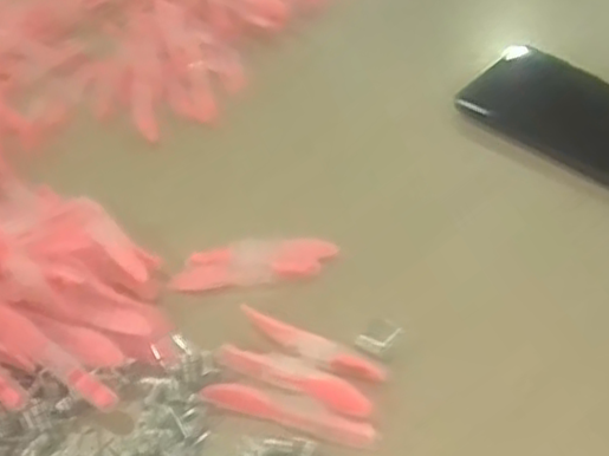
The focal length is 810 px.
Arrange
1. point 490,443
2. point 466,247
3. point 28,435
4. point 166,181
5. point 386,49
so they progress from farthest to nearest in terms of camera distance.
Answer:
point 386,49
point 166,181
point 466,247
point 28,435
point 490,443

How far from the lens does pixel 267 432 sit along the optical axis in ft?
1.157

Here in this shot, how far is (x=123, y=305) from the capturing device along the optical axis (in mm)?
399

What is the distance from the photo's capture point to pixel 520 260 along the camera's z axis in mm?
404

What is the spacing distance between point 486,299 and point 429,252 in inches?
1.63

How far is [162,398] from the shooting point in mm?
367

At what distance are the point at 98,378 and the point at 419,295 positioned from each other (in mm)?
158

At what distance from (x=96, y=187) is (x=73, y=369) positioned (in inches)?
5.64

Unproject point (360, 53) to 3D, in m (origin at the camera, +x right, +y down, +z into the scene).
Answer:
(0.037, -0.115, 0.539)

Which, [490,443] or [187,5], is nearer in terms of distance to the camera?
[490,443]

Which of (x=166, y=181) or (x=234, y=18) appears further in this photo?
(x=234, y=18)

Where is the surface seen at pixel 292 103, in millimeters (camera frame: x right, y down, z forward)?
(-8, -79, 519)

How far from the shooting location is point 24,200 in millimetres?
477

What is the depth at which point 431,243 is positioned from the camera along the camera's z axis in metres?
0.421

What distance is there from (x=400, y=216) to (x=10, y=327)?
20.4 centimetres

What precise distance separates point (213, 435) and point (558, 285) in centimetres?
17.9

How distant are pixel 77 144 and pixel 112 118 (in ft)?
0.097

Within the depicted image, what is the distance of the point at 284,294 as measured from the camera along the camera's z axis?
1.346 feet

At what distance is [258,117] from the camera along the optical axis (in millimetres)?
515

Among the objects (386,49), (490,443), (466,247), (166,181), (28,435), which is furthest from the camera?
(386,49)

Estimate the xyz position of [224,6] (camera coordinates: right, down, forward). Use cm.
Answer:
(-5.8, -15.9, 58.6)

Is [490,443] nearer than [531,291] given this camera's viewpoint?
Yes

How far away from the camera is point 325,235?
0.437 metres
